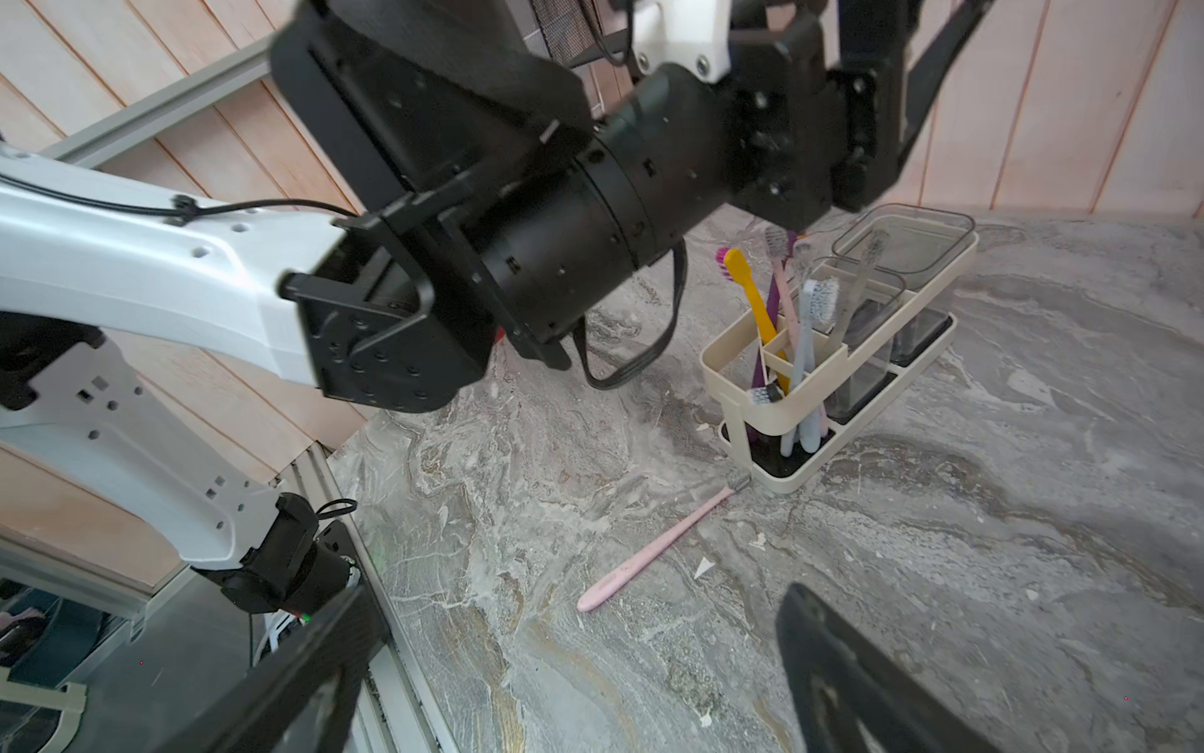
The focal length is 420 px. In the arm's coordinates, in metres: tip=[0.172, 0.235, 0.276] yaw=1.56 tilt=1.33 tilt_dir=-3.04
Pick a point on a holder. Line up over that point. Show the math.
Holder: pixel (905, 288)
Going straight down, the gripper lands: below the picture
Gap right in the picture ≈ 0.198 m
Gap up in the picture ≈ 0.241 m
Picture right, in the arm's axes = (cos(yaw), sin(yaw)) = (cos(1.56), sin(1.56)) = (0.011, 1.000)
Picture up, in the arm's axes = (-sin(yaw), cos(yaw)) = (-1.000, 0.011)
Move = gap right × picture right + gap up × picture up = 0.198 × (0.011, 1.000) + 0.241 × (-1.000, 0.011) = (-0.239, 0.201) m
Target = tip + move = (0.172, 0.235) + (-0.239, 0.201) = (-0.067, 0.436) m
Distance to move = √((-0.239)² + 0.201²) = 0.312 m
Lined up already (within 0.02 m)? 0.312 ≥ 0.02, so no
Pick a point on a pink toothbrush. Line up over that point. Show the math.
Pink toothbrush: pixel (604, 589)
Going straight down, the gripper lands: below the picture
Gap right in the picture ≈ -0.089 m
Gap up in the picture ≈ 0.120 m
Picture right, in the arm's axes = (cos(yaw), sin(yaw)) = (cos(1.56), sin(1.56)) = (0.011, 1.000)
Picture up, in the arm's axes = (-sin(yaw), cos(yaw)) = (-1.000, 0.011)
Move = gap right × picture right + gap up × picture up = -0.089 × (0.011, 1.000) + 0.120 × (-1.000, 0.011) = (-0.121, -0.088) m
Target = tip + move = (0.172, 0.235) + (-0.121, -0.088) = (0.051, 0.147) m
Distance to move = √((-0.121)² + (-0.088)²) = 0.150 m
Lined up already (within 0.02 m)? 0.150 ≥ 0.02, so no
